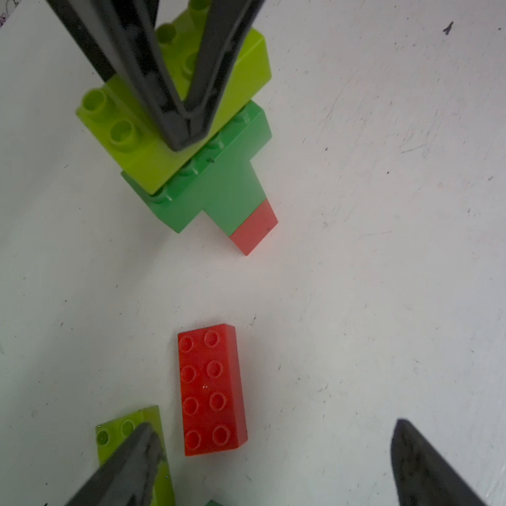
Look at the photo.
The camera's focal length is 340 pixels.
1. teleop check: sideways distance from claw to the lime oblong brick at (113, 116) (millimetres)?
47 millimetres left
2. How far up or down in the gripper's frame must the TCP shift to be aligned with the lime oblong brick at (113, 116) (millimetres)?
76 millimetres up
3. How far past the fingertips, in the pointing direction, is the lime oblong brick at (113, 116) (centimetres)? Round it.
~4 centimetres
